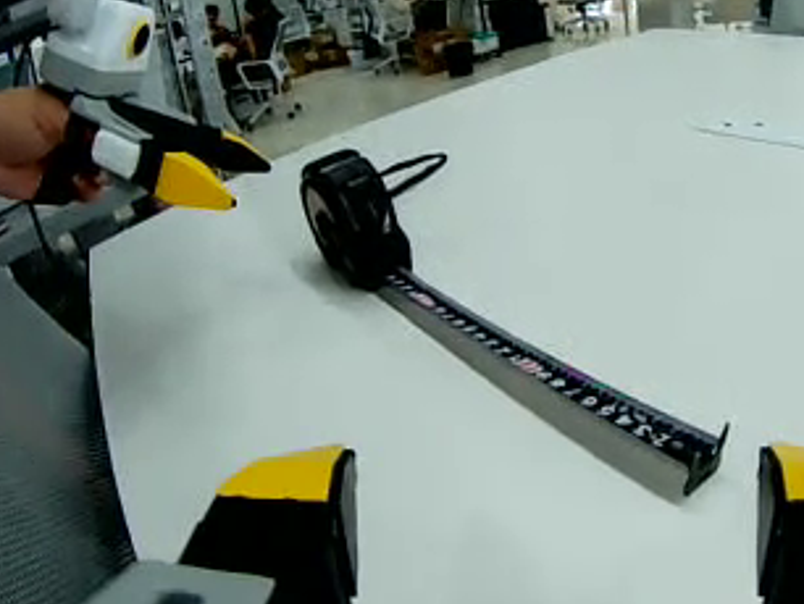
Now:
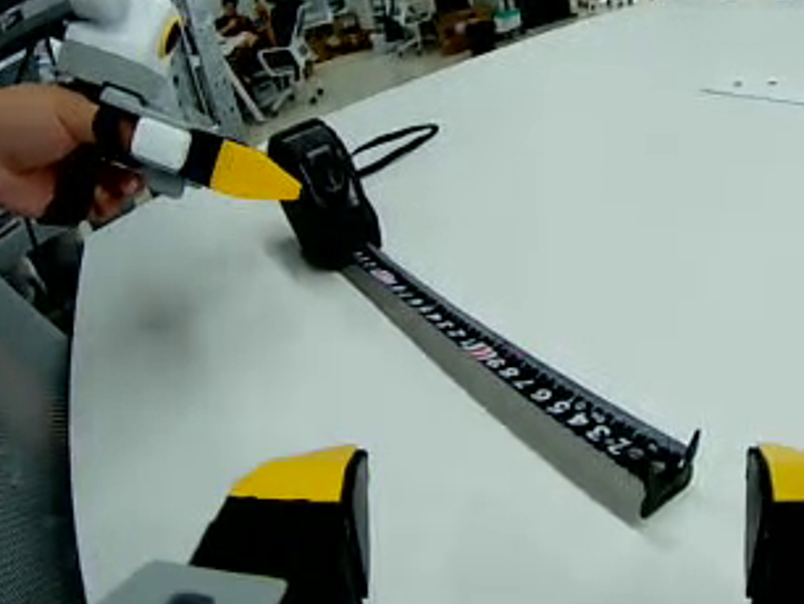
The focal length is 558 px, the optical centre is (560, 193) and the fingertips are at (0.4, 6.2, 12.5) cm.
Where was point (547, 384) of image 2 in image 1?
[593, 392]
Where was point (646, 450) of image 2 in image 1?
[684, 442]
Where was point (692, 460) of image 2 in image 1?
[721, 451]
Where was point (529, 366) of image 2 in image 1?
[574, 377]
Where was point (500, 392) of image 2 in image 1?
[551, 401]
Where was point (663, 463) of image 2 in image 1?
[699, 452]
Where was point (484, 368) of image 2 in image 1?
[535, 381]
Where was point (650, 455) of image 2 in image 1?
[688, 446]
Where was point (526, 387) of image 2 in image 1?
[575, 395]
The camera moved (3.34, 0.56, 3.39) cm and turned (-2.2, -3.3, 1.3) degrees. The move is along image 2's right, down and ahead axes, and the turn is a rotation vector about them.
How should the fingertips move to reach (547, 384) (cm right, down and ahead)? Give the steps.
Match in image 1: (593, 392)
Lens distortion: small
Corrected for the turn = (593, 392) rotated by (2.2, 3.3, -1.3) degrees = (629, 368)
Shift in x = 629 - 547 = 82 px
Pixels from centre = 629 - 560 = 69 px
Depth = (focal length * move right - pixels from centre * move ahead) / shift = (558 * 3.34 - 69 * 3.39) / 82 = (1863.72 - 233.91) / 82 = 1629.81 / 82 = 19.9 cm
Right of the camera ~ -0.5 cm
Down from the camera ~ 7.1 cm
Offset = (right, down, depth) - fingertips = (-0.5, 7.1, 19.9) - (0.4, 6.2, 12.5) = (-0.9, 0.9, 7.4) cm
Would the fingertips close on that exact spot? no
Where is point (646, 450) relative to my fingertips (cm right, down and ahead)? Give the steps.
Match in image 1: (684, 442)
Lens distortion: too large to triangulate
Depth ~ 16.0 cm
Right of the camera ~ 2.7 cm
Down from the camera ~ 8.1 cm
Offset = (right, down, depth) - fingertips = (2.7, 8.1, 16.0) - (0.4, 6.2, 12.5) = (2.3, 1.9, 3.5) cm
Would the fingertips close on that exact spot? no
